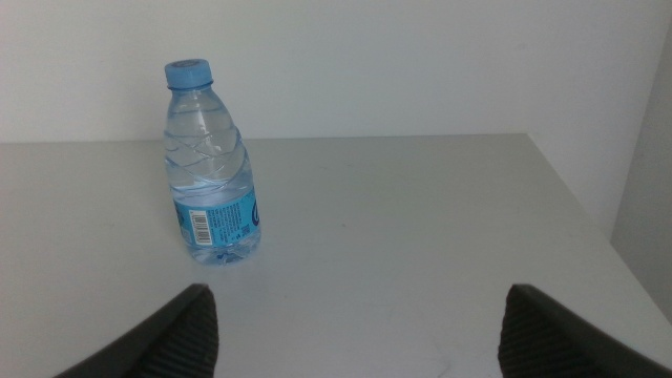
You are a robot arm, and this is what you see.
- Please estimate the real-world length of the bottle at (x=208, y=168), taking its longest visible dimension.
- 16.8 cm
- gripper aperture needed for the bottle at (x=208, y=168)?
- 6.4 cm
- How much distance lies between the bottle at (x=208, y=168) and the cap at (x=187, y=72), point to point?
- 7.2 cm
